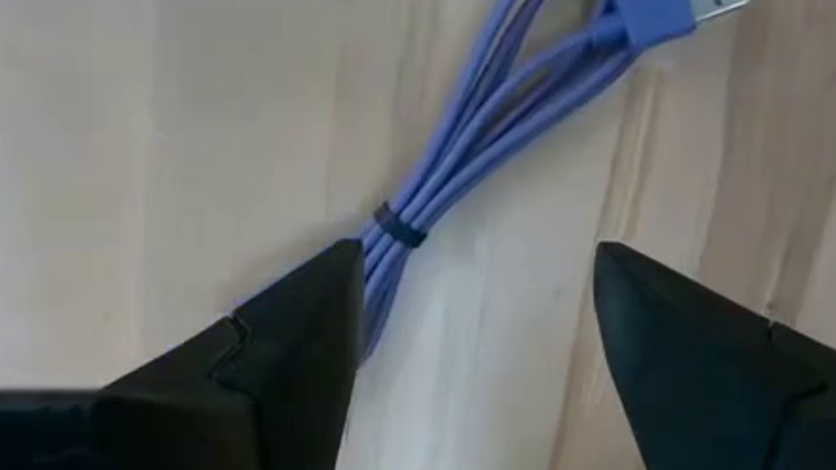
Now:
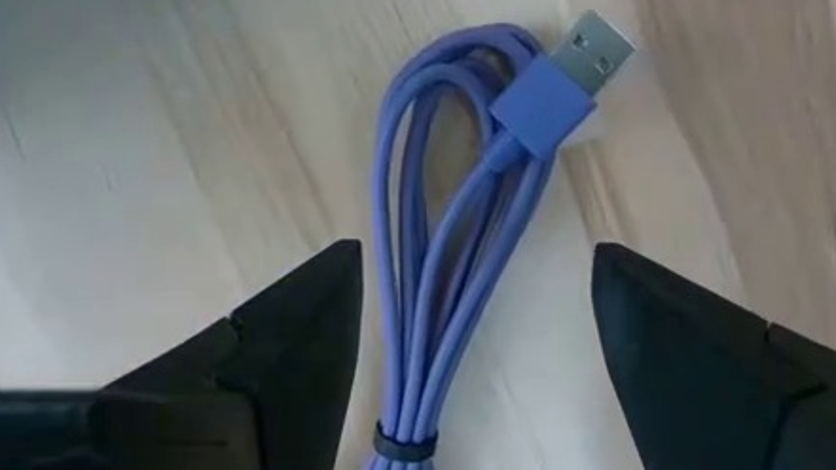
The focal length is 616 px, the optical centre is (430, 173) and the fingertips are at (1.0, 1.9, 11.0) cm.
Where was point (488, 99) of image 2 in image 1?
out of view
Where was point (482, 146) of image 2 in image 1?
[589, 22]
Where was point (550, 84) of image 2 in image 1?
out of view
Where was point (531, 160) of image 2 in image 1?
[623, 48]
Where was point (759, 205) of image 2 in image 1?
[747, 195]
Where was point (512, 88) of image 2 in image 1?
out of view
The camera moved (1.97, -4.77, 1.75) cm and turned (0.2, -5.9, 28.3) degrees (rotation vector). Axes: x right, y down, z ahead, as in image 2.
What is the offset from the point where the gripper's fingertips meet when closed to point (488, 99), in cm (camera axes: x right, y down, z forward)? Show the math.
Match in image 1: out of view, so can't triangulate
Depth by eye ≈ 12.5 cm
Right of the camera = (x − centre x) × depth ÷ focal length = (488 − 430) × 12.5 ÷ 616 = 1.2 cm
Down from the camera = (y − centre y) × depth ÷ focal length = (99 − 173) × 12.5 ÷ 616 = -1.5 cm
From the fingertips = (right, down, depth) − fingertips = (1.2, -1.5, 12.5) − (1.0, 1.9, 11.0) = (0.2, -3.4, 1.5) cm
Between the fingers? no
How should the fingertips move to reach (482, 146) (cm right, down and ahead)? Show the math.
Match in image 1: (589, 22)
Lens distortion: small
Corrected for the turn = (589, 22) rotated by (-0.2, 5.9, -28.3) degrees = (562, -54)
Shift in y = -54 − 146 = -200 px
Pixels from centre = -54 − 173 = -227 px
Depth = (focal length × move down − pixels from centre × move ahead) ÷ shift = (616 × (-4.77) − (-227) × 1.75) ÷ (-200) = (-2938.32 − (-397.25)) ÷ (-200) = -2541.07 ÷ (-200) = 12.7 cm
Right of the camera = (x − centre x) × depth ÷ focal length = (482 − 430) × 12.7 ÷ 616 = 1.1 cm
Down from the camera = (y − centre y) × depth ÷ focal length = (146 − 173) × 12.7 ÷ 616 = -0.6 cm
From the fingertips = (right, down, depth) − fingertips = (1.1, -0.6, 12.7) − (1.0, 1.9, 11.0) = (0.1, -2.5, 1.7) cm
Between the fingers? no
